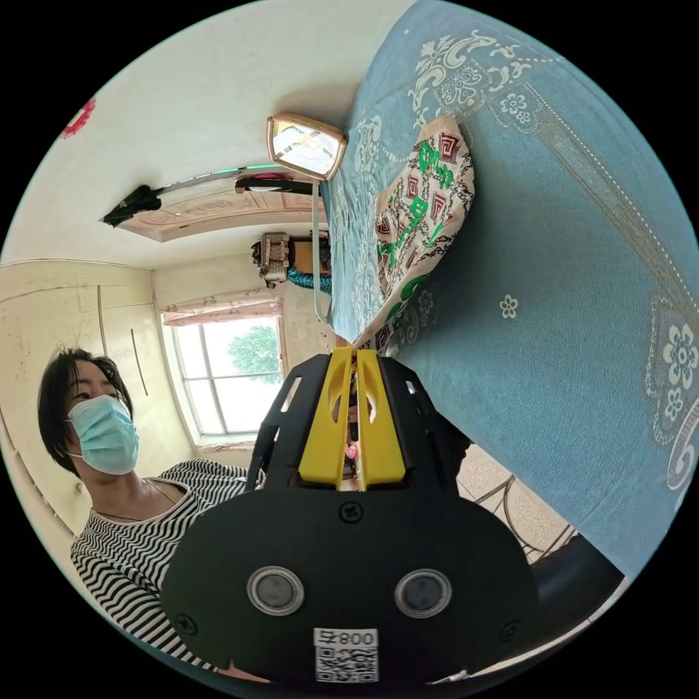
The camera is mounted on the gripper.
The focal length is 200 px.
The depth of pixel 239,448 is 355.0 cm.
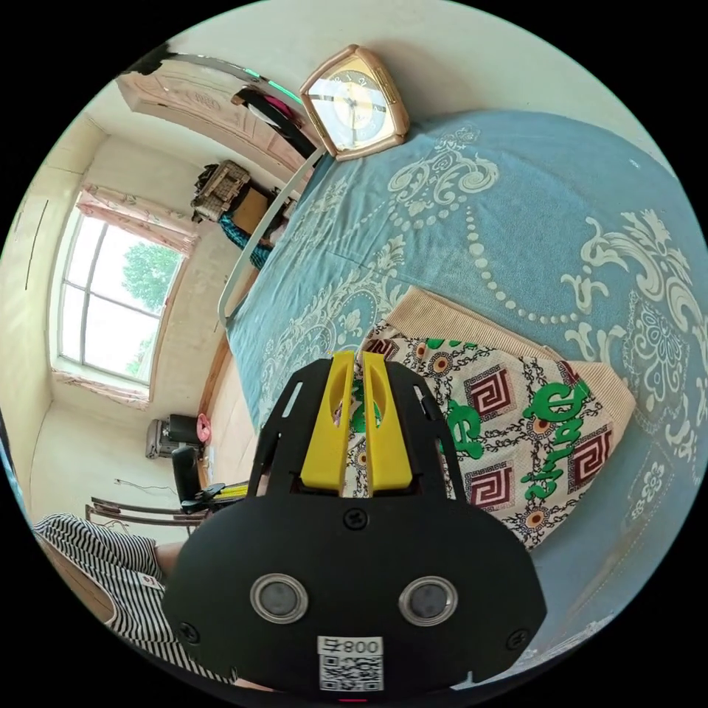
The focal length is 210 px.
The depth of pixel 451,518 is 4.3 cm.
